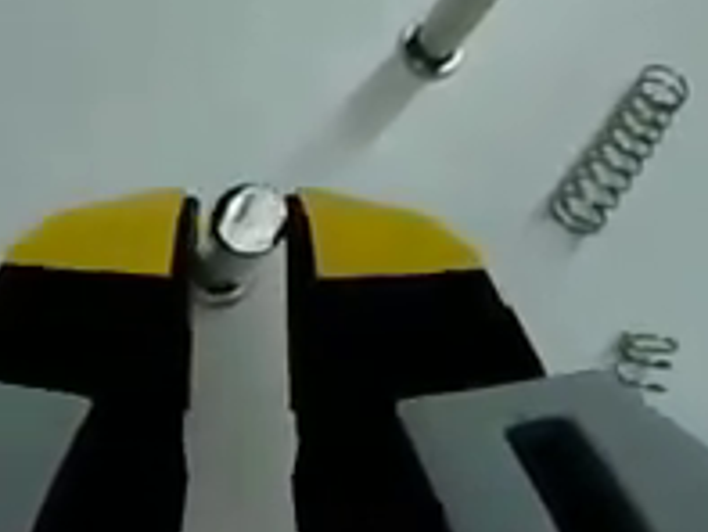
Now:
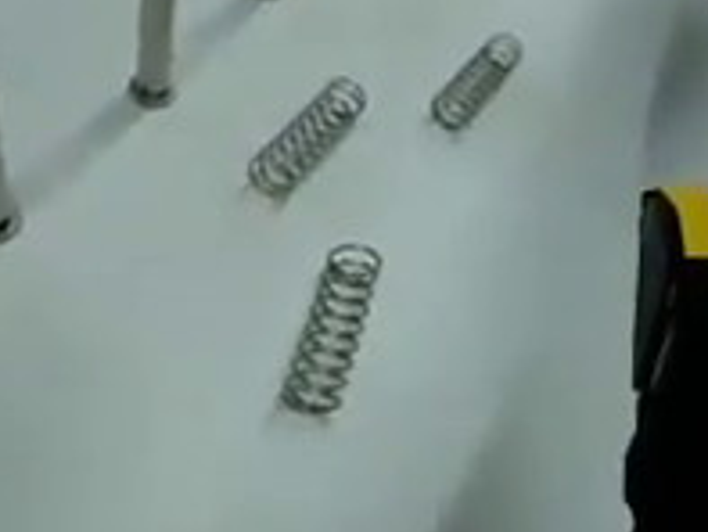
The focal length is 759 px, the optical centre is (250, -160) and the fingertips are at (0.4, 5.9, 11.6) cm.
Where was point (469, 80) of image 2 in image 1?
out of view
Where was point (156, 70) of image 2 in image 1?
[446, 33]
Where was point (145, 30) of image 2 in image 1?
out of view
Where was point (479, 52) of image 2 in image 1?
out of view
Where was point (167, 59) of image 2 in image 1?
[466, 25]
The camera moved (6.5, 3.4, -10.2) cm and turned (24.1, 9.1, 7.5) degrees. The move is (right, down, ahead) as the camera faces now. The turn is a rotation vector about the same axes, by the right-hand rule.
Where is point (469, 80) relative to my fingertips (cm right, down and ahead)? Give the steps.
Match in image 1: out of view, so can't triangulate
Depth by eye: about 26.7 cm
Right of the camera: about 8.2 cm
Down from the camera: about 9.0 cm
Offset = (right, down, depth) - fingertips = (8.2, 9.0, 26.7) - (0.4, 5.9, 11.6) = (7.8, 3.1, 15.1) cm
Between the fingers? no
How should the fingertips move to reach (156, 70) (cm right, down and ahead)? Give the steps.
Match in image 1: (446, 33)
Lens distortion: small
Corrected for the turn = (446, 33) rotated by (-24.1, -9.1, -7.5) degrees = (400, 397)
Parallax in y = 397 - 70 = 327 px
Pixels from centre = 397 - (-160) = 557 px
Depth = (focal length * move down - pixels from centre * move ahead) / parallax = (759 * 3.4 - 557 * (-10.2)) / 327 = (2580.6 - (-5681.4)) / 327 = 8262 / 327 = 25.3 cm
Right of the camera: about -3.2 cm
Down from the camera: about 8.0 cm
Offset = (right, down, depth) - fingertips = (-3.2, 8.0, 25.3) - (0.4, 5.9, 11.6) = (-3.6, 2.1, 13.7) cm
Between the fingers? no
